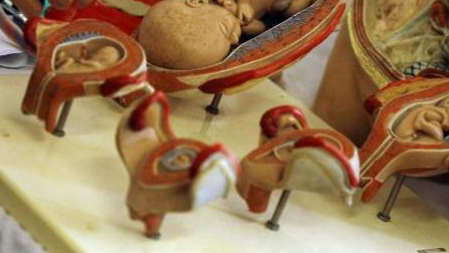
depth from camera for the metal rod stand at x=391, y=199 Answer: Approximately 1.25m.
